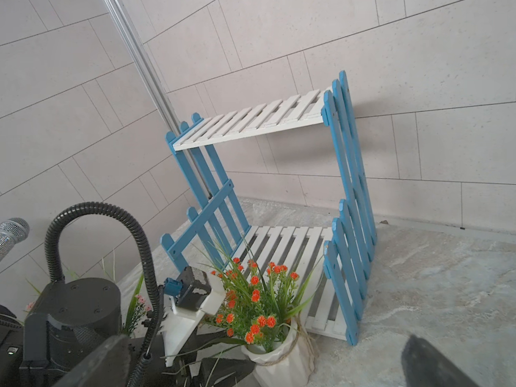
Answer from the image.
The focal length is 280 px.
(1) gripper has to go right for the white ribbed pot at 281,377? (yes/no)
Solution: yes
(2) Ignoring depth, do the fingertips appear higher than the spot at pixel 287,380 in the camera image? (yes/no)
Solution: yes
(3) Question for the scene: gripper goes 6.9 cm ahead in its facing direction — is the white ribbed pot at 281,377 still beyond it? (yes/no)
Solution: yes
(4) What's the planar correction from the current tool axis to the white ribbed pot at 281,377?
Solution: right by 1.9 cm and down by 27.8 cm
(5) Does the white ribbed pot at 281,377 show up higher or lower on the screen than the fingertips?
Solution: lower
